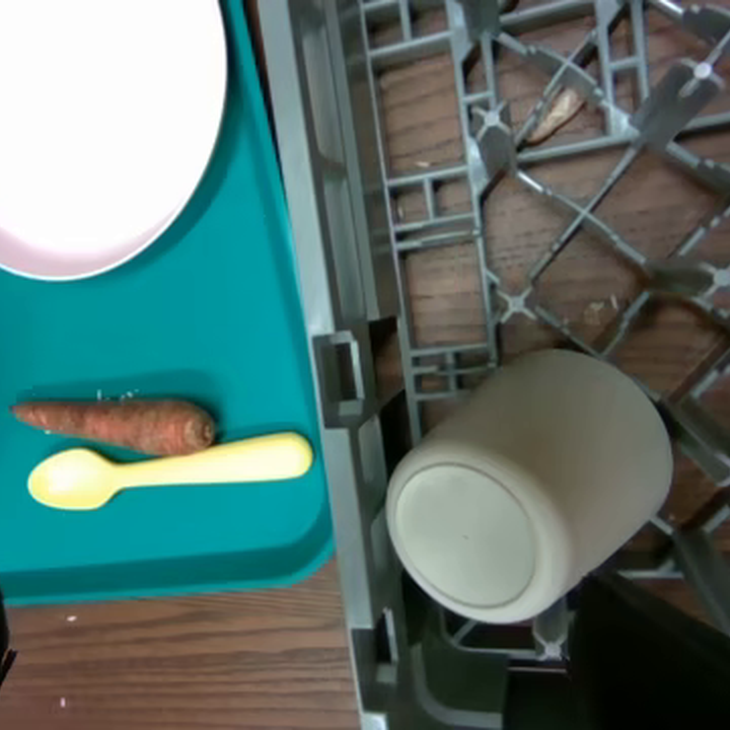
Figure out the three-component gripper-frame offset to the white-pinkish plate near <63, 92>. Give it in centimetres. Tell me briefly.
About 11.4 centimetres left, 5.8 centimetres up and 28.3 centimetres forward.
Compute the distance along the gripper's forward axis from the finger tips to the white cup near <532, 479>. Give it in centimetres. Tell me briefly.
7.2 centimetres along the approach axis.
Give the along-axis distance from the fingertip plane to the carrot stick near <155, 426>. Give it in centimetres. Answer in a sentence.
The carrot stick near <155, 426> is 19.9 centimetres ahead.
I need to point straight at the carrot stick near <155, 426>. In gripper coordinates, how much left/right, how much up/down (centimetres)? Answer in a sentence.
To line the gripper up with the carrot stick near <155, 426> in its own frame, it should move 6.3 centimetres left and 8.6 centimetres down.
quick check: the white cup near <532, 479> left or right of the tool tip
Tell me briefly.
Right, that's it.
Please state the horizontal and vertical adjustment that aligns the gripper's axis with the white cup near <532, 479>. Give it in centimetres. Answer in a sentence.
The sideways and vertical offset from the gripper's axis to the white cup near <532, 479> is 6.4 centimetres right and 2.8 centimetres down.
